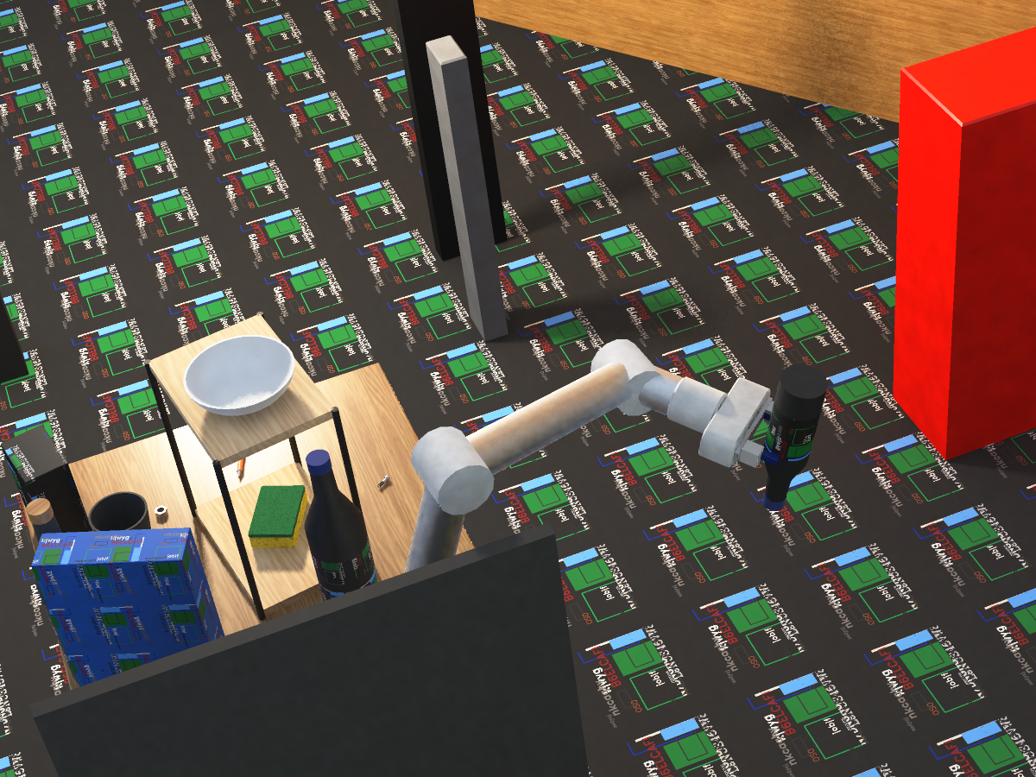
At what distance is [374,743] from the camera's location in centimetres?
224.7

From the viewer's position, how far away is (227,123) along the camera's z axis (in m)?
5.149

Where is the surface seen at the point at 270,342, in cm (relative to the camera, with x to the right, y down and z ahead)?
(-32.5, -6.1, 252.7)

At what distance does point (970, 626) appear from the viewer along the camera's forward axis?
3569mm

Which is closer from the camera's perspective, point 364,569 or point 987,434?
point 364,569

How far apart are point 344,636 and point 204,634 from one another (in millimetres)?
327

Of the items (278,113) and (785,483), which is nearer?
(785,483)

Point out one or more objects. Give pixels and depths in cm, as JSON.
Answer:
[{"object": "bottle", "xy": [336, 533], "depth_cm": 243.1}]

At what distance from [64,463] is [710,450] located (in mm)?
883

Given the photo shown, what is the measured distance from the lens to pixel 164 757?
2134 mm

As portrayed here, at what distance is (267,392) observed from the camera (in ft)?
8.199

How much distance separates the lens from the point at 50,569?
2.316m

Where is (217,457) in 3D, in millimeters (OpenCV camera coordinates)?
(-378, 88, 2420)

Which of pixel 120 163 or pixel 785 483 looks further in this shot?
pixel 120 163

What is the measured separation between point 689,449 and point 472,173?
0.737 m

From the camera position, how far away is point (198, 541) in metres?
2.731

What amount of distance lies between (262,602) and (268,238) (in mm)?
2241

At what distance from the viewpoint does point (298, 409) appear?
97.35 inches
